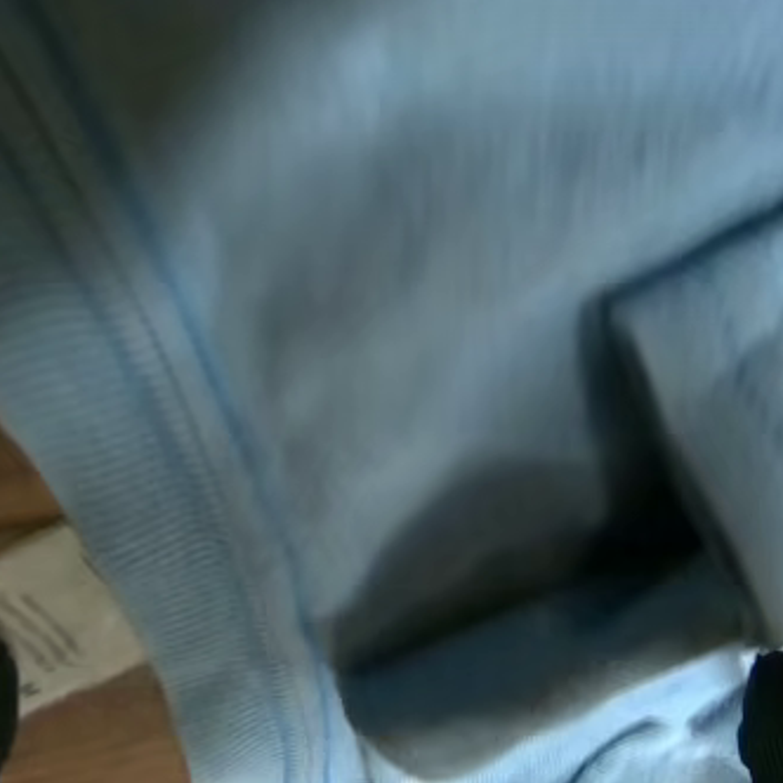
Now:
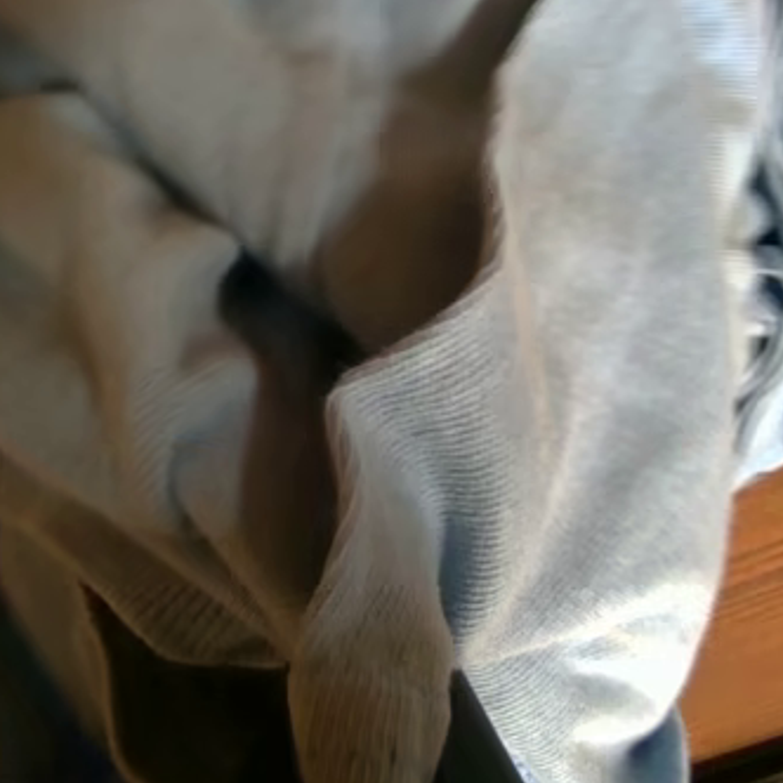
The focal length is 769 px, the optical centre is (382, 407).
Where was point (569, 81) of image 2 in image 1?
out of view
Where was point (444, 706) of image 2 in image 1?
on the gripper
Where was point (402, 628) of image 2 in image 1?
moved
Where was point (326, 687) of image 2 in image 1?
on the gripper
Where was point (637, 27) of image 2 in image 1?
out of view
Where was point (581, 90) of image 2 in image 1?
out of view
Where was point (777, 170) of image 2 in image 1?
out of view
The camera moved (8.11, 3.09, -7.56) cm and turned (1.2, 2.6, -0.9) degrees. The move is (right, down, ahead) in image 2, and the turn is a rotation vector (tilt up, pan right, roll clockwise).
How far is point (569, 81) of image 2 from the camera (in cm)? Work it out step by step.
In image 1: out of view, so can't triangulate
Depth: about 15.0 cm
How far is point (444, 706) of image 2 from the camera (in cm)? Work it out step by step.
In image 1: it moves with the camera, so can't triangulate
Depth: about 7.3 cm
